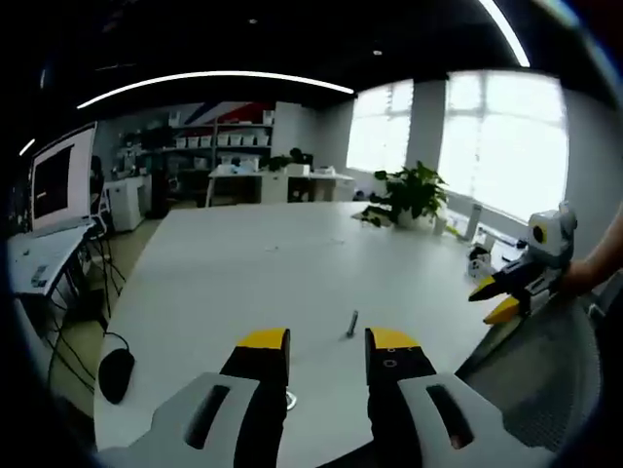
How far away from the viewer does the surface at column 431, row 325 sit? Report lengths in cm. approx. 39.2 cm
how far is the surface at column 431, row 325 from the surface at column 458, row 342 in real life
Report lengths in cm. approx. 8.1 cm
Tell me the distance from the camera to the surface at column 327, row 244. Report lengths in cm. approx. 74.8 cm
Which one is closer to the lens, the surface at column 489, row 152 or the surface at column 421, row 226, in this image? the surface at column 421, row 226
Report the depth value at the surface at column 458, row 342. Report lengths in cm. approx. 33.4 cm
